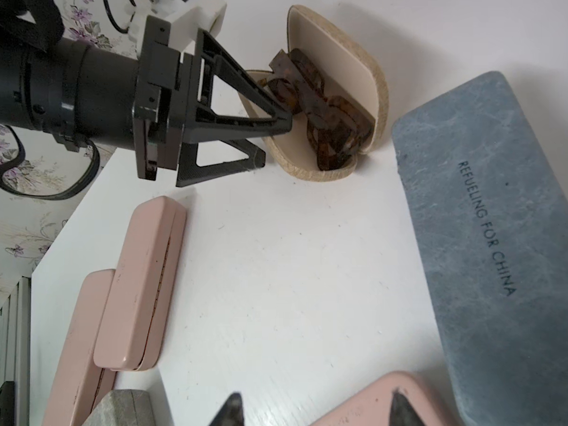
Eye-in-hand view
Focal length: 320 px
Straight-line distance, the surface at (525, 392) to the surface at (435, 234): 7 centimeters.
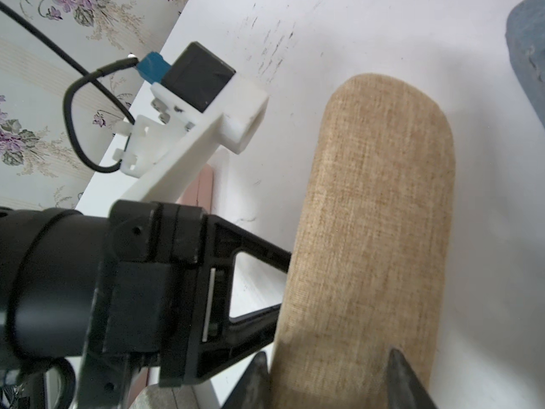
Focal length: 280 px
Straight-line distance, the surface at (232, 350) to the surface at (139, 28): 55 centimeters.
